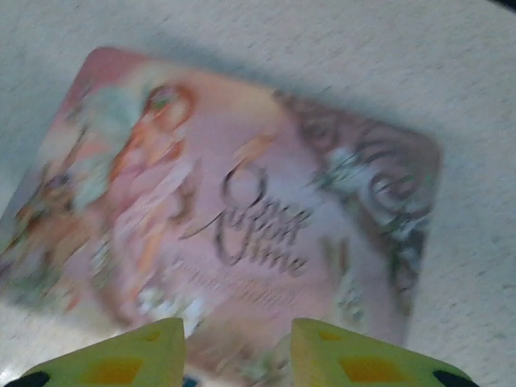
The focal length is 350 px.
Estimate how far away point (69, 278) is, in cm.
19.9
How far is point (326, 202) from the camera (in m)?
0.206
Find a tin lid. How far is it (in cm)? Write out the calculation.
Pixel: (231, 220)
Edge pixels: (36, 154), (413, 293)
Size in the image = √((413 - 36)² + (293 - 154)²) = 402 px
Physical size ≈ 24.0 cm
Depth = focal length · physical size / size in the image = 350 · 24.0 / 402 = 20.9 cm
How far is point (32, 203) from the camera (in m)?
0.211
